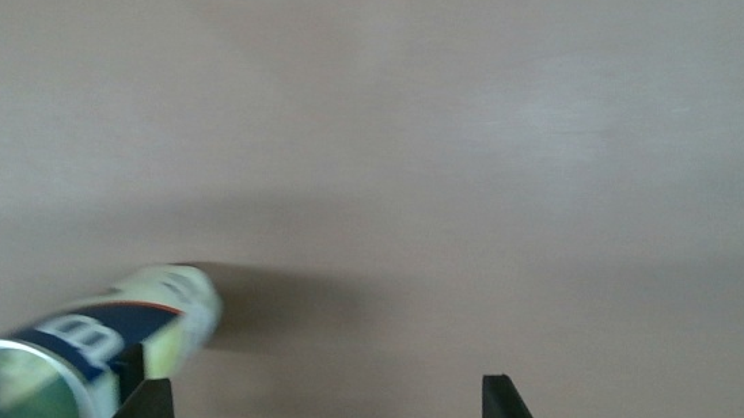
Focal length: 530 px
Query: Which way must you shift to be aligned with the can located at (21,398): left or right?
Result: Left.
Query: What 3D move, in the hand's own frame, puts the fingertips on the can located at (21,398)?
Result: 163 millimeters left, 57 millimeters down, 98 millimeters forward.
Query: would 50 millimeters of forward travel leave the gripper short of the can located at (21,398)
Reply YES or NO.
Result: YES.
